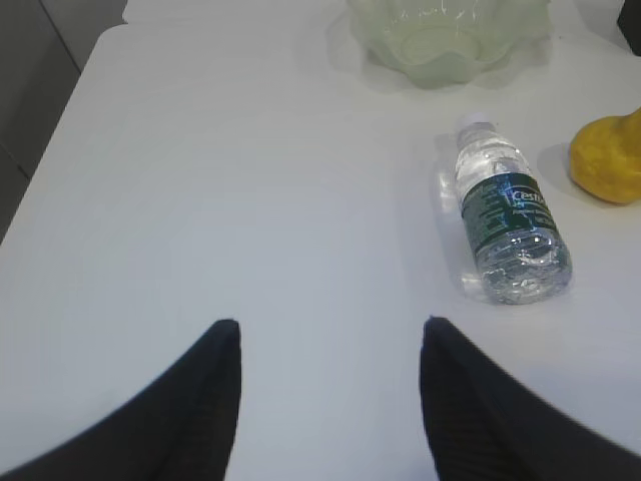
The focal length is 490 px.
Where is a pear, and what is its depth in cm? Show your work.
Pixel: (610, 156)
Edges: (604, 117), (604, 200)
Size in the image = 200 - 117 = 83 px
Real size ~ 6.8 cm
Depth = focal length * real size / size in the image = 490 * 6.8 / 83 = 40.1 cm
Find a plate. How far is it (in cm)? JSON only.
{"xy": [448, 30], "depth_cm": 60.1}
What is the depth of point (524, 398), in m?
0.083
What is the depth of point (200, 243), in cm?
43.3
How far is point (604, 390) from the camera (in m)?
0.331
